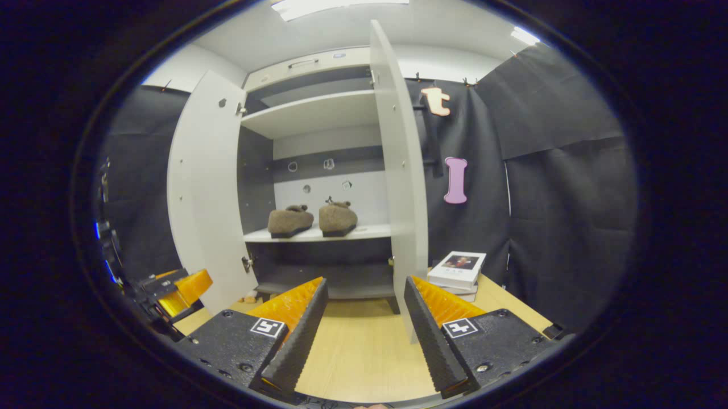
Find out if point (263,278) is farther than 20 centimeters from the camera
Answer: Yes.
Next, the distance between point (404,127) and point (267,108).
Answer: They're about 76.5 centimeters apart.
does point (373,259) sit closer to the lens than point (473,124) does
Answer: Yes.
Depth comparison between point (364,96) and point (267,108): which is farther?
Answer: Probably point (267,108).
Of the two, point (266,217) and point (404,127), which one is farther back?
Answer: Point (266,217) is further.
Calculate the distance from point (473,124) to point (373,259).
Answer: Close to 102.3 centimeters.
